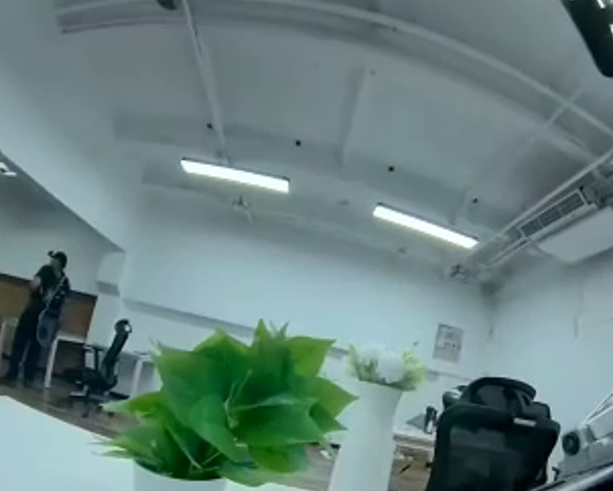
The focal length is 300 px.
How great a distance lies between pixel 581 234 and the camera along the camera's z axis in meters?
2.39

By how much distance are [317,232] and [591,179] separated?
3427 mm

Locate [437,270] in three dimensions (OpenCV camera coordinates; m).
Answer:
(1.985, 0.313, 4.468)

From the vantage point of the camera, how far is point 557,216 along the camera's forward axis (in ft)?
8.12

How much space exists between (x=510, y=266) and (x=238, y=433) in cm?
483.4

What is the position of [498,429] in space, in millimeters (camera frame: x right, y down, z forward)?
(590, 536, 703)

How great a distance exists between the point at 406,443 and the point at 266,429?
5.590 feet

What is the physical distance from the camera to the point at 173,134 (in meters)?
3.79

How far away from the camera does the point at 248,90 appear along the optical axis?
3.15 metres

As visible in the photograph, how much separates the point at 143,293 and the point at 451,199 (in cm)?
428.6

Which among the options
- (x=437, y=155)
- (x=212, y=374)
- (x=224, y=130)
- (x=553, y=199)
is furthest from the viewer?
(x=224, y=130)

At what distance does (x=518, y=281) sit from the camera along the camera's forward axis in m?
3.91

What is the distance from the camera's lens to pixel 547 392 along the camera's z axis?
2.56 metres

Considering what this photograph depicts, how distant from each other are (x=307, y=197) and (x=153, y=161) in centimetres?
210.2

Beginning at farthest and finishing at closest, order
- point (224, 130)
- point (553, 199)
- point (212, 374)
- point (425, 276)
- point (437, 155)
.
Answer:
1. point (425, 276)
2. point (224, 130)
3. point (437, 155)
4. point (553, 199)
5. point (212, 374)

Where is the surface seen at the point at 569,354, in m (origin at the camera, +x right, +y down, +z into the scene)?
(2.911, 1.007, 2.499)

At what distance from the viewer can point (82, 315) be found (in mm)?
4047

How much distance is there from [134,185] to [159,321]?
1929 millimetres

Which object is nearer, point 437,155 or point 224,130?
point 437,155

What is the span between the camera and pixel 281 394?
262 mm

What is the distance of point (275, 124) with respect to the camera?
137.20 inches

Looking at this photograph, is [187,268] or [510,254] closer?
[510,254]

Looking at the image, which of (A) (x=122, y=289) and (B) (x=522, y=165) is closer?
(B) (x=522, y=165)
